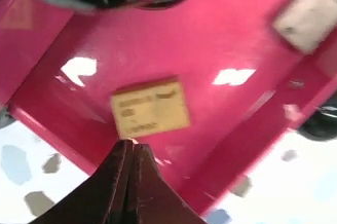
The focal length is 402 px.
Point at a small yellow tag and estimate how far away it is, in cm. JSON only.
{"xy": [149, 110], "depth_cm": 18.0}
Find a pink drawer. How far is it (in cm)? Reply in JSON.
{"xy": [231, 41], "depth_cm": 18.8}
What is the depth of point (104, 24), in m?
0.190
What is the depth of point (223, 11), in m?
0.185
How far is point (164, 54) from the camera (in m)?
0.192
